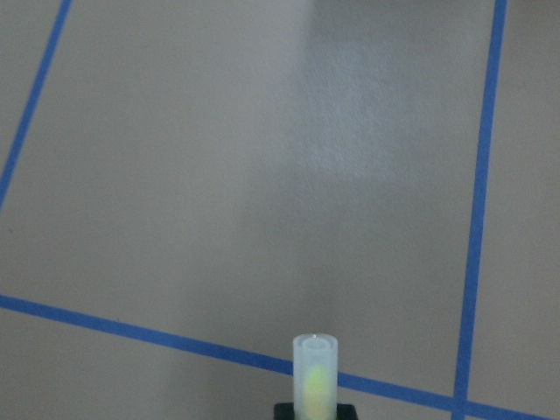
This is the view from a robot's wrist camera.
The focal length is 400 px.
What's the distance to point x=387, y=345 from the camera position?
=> 30.8 centimeters
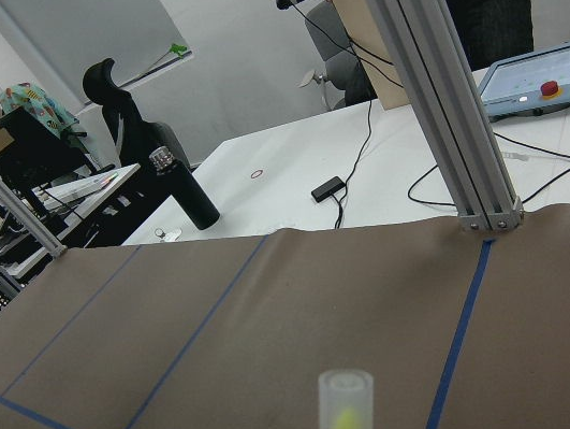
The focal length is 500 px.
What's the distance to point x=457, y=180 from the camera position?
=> 55.6 centimeters
